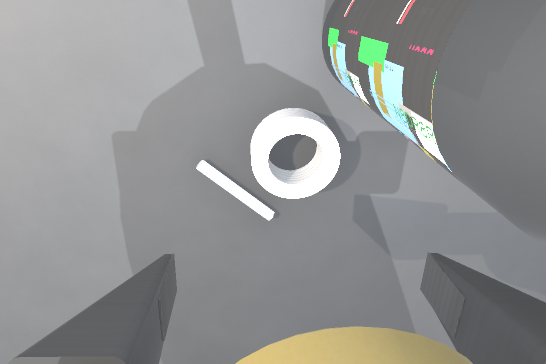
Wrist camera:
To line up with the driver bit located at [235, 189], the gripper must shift left.
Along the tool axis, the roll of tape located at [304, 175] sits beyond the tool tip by 9.3 centimeters.
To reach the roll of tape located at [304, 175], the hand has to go right.
